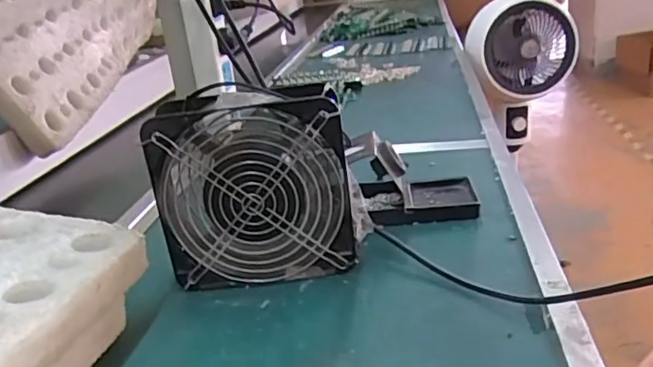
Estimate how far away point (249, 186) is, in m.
0.453
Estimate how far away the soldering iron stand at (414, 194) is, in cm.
57.5
